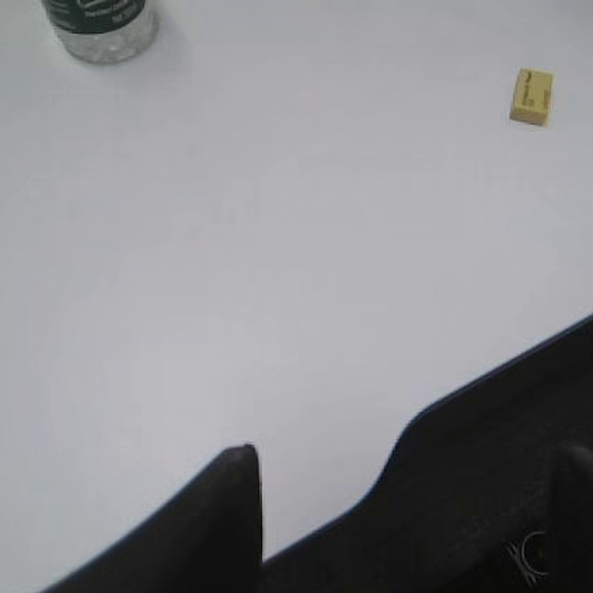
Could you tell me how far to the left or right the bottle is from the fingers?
16.6 centimeters left
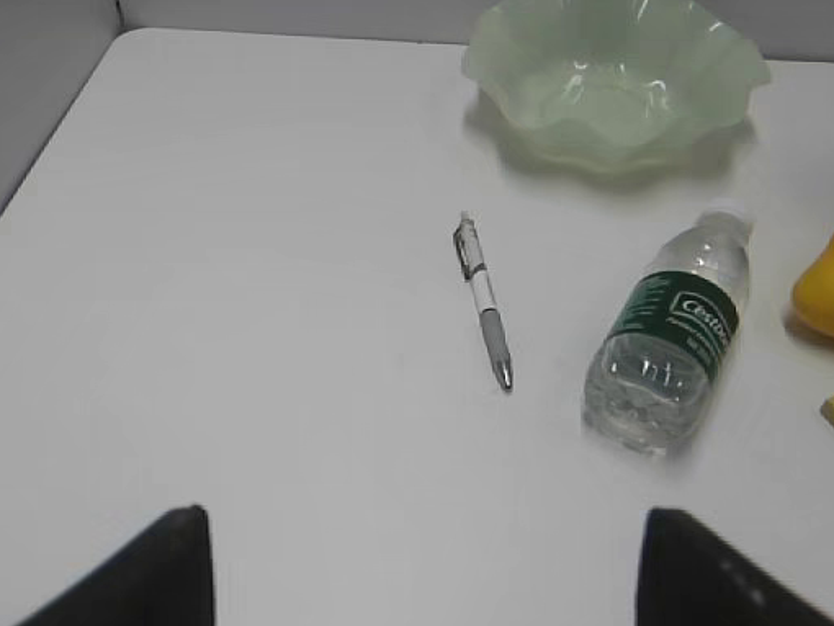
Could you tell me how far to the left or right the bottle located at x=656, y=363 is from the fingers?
11.7 centimeters right
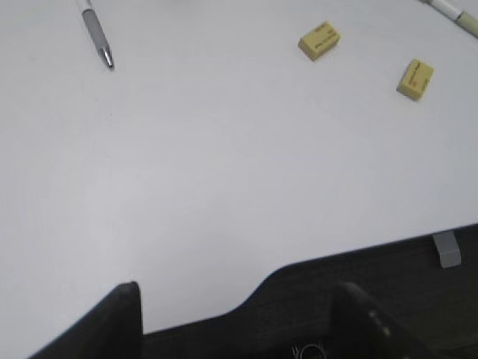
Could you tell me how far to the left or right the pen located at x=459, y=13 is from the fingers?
21.8 centimeters right
